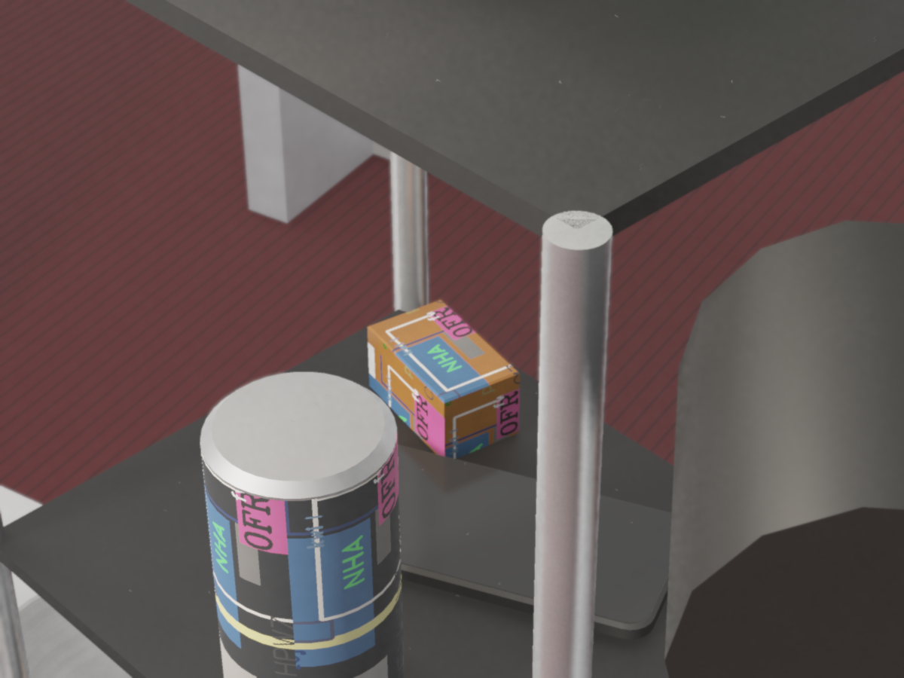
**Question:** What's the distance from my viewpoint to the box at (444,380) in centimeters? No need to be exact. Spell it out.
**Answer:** eighty-seven centimetres

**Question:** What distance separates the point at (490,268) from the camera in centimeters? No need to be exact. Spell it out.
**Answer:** three hundred two centimetres

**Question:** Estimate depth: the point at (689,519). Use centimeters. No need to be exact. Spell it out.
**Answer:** forty-five centimetres

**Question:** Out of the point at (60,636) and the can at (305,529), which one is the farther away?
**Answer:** the point at (60,636)

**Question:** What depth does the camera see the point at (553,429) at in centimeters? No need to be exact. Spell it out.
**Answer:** fifty-one centimetres

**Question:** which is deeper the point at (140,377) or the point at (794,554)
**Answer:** the point at (140,377)

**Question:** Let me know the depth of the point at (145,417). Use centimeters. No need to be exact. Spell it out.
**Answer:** two hundred seventy-six centimetres

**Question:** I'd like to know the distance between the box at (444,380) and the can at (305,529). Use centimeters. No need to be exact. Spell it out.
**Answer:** nineteen centimetres

